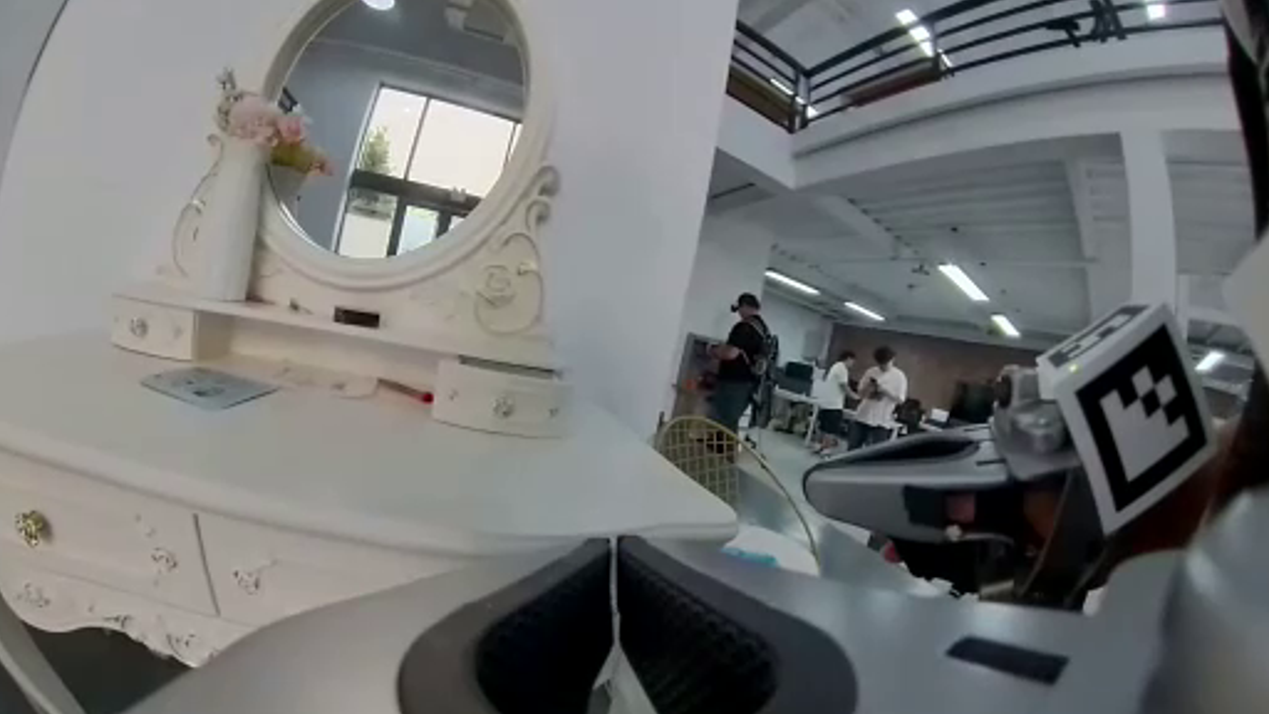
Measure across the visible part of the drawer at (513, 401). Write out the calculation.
Physical span ≈ 16.1 cm
Edges: (435, 391), (563, 408)
Span in the image = sqrt((563 - 435)^2 + (408 - 391)^2) = 129 px
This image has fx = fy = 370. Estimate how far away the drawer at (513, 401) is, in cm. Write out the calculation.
Distance = focal length * physical span / span in the image = 370 * 16.1 / 129 = 46.2 cm
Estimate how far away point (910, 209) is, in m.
2.88
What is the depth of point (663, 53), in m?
0.67
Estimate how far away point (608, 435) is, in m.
0.55
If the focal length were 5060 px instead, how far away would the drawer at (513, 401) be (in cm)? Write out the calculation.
Distance = focal length * physical span / span in the image = 5060 * 16.1 / 129 = 631.5 cm
